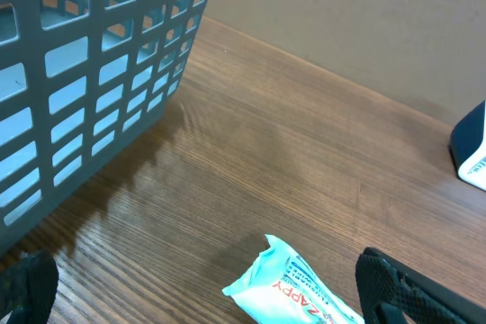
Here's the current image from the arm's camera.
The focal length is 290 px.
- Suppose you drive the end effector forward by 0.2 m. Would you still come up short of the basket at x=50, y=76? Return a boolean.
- false
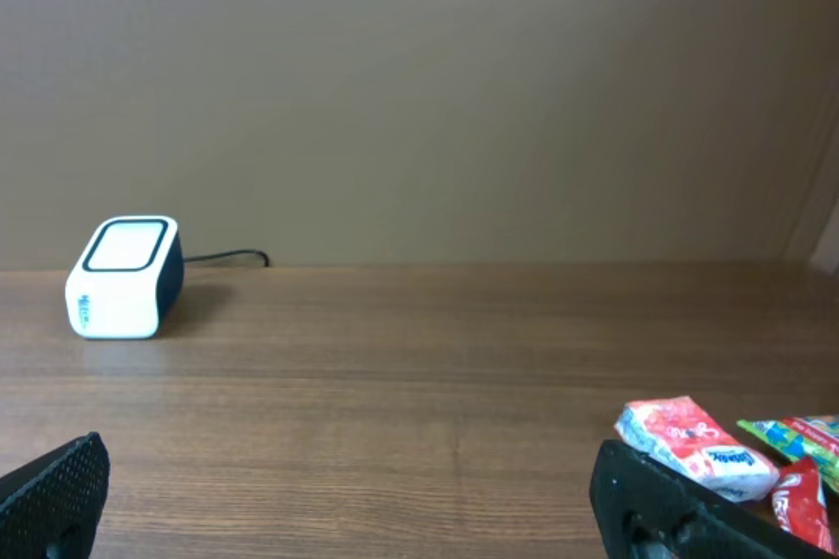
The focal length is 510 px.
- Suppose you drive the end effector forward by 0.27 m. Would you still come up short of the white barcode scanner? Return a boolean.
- true
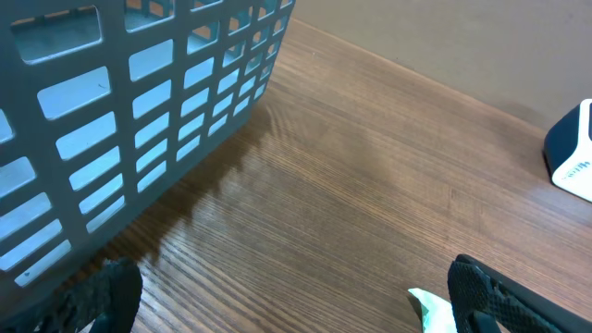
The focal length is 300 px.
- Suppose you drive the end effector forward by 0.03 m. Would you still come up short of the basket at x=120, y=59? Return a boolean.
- true
